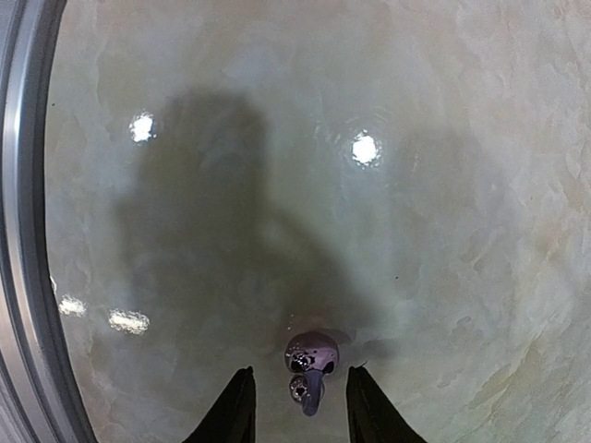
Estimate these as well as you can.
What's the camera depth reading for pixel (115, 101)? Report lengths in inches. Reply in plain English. I'd estimate 3.5 inches.
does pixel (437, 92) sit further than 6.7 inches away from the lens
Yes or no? No.
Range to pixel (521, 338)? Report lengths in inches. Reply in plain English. I'd say 4.4 inches.
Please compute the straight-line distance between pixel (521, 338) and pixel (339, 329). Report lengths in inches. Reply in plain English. Just about 3.5 inches.
